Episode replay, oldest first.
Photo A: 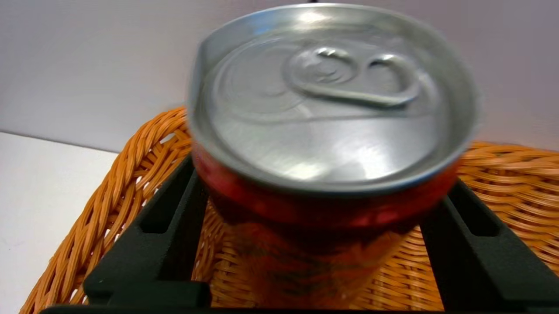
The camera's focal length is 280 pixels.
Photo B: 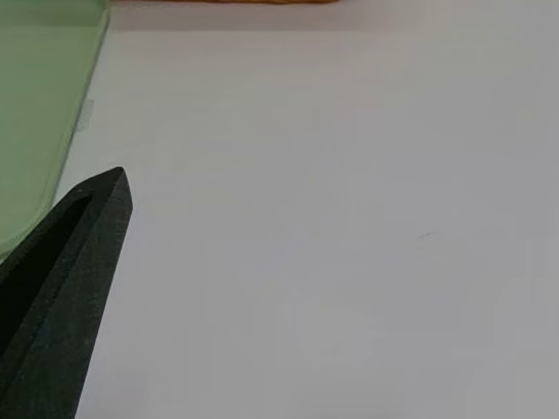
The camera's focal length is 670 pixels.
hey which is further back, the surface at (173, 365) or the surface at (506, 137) the surface at (506, 137)
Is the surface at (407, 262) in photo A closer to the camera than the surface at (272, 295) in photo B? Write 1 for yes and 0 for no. 1
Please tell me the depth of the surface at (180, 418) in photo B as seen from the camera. ~27.5 centimetres
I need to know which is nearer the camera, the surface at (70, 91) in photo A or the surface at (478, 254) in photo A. the surface at (478, 254) in photo A
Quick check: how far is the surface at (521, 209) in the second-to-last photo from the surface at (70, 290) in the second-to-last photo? ~21.0 centimetres
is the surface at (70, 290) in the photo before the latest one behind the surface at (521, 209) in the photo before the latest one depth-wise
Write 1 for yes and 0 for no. 0
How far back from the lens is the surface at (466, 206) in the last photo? ~35.9 centimetres
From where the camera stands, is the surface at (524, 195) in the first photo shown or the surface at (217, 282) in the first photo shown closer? the surface at (524, 195) in the first photo shown
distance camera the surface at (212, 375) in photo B ~28.9 centimetres
